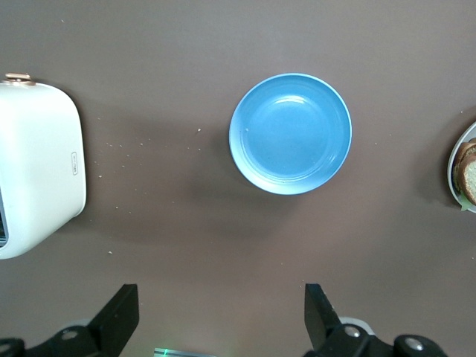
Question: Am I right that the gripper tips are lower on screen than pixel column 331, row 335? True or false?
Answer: False.

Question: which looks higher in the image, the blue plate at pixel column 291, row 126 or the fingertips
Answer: The blue plate at pixel column 291, row 126.

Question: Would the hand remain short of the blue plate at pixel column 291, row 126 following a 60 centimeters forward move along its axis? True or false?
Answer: False.

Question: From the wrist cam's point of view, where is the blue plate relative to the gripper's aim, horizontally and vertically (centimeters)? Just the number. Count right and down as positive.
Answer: (9.5, -12.5)

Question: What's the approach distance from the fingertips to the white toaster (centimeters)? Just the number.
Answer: 22.4

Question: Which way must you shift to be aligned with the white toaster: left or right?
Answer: left

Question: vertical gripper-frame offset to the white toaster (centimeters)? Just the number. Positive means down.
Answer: -7.7

